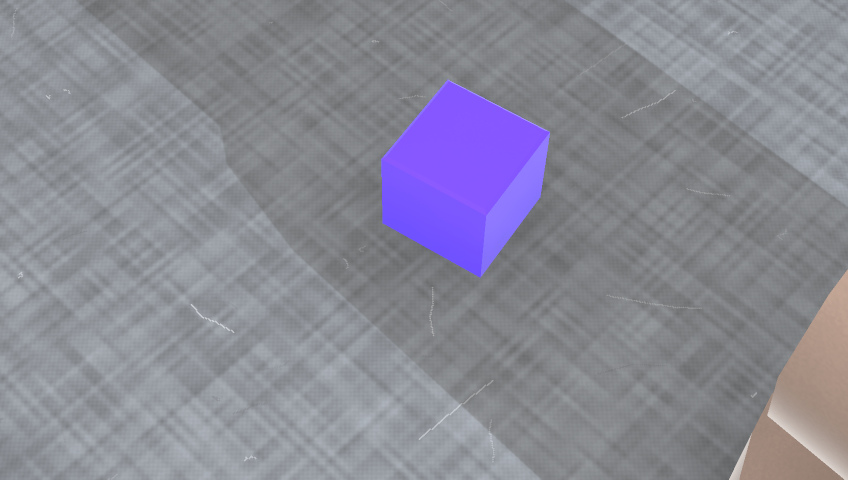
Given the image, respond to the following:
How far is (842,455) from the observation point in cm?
25.2

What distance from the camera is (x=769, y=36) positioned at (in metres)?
0.434

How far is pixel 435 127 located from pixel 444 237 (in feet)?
0.098

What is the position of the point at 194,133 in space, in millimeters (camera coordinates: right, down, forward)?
(-67, -31, 410)

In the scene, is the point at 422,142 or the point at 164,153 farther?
the point at 164,153

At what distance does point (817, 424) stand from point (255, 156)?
0.204 meters

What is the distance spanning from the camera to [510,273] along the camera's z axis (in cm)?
38.6

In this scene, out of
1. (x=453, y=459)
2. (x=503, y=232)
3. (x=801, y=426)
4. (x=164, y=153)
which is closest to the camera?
(x=801, y=426)

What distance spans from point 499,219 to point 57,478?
0.131 m

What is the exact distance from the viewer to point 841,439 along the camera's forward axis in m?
0.246

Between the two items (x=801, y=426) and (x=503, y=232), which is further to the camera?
(x=503, y=232)

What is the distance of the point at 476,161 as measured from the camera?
36.6cm

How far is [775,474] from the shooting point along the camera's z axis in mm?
317

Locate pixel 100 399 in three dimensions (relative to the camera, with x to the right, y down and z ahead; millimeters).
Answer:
(-84, 41, 363)

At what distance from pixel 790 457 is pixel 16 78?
0.818 feet

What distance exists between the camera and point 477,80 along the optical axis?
16.65 inches

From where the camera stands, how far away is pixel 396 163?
366mm

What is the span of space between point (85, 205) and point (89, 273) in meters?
0.023

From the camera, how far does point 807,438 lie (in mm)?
260

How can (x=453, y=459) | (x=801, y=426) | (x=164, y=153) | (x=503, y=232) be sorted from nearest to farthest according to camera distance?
(x=801, y=426) → (x=453, y=459) → (x=503, y=232) → (x=164, y=153)

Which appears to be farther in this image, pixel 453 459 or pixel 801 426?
pixel 453 459

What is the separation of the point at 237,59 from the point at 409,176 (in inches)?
3.49

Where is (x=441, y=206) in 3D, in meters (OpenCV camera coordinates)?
(0.005, -0.009, 0.368)
